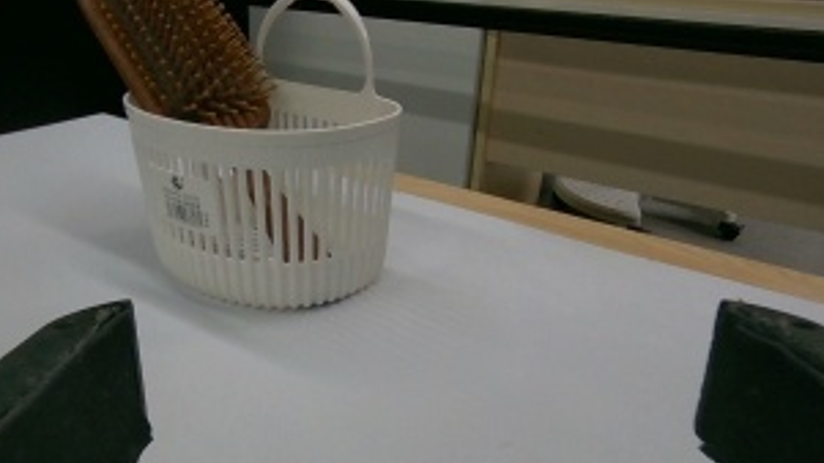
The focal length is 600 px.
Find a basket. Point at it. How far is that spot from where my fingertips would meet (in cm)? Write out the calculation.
Where the fingertips would meet: pixel (412, 319), depth ≈ 11.2 cm
Basket: pixel (266, 195), depth ≈ 29.3 cm
Forward = object depth − fingertip depth = 29.3 − 11.2 = 18.1 cm
Right of the fingertips ≈ -5.7 cm
Down from the fingertips ≈ -5.0 cm
Total distance = √(forward² + right² + down²) = √(18.1² + (-5.7)² + (-5.0)²) = 19.6 cm
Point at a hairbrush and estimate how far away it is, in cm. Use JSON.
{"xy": [173, 42], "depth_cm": 34.2}
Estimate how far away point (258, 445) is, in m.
0.240
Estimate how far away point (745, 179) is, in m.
1.261
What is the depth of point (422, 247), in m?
0.409
